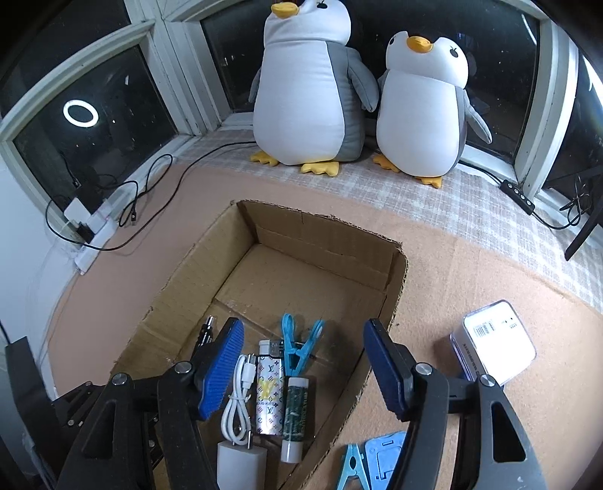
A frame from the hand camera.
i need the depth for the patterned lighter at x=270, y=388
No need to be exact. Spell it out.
Six inches
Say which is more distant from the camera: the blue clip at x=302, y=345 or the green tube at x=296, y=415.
The blue clip
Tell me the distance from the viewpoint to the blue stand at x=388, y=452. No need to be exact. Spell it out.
Five inches
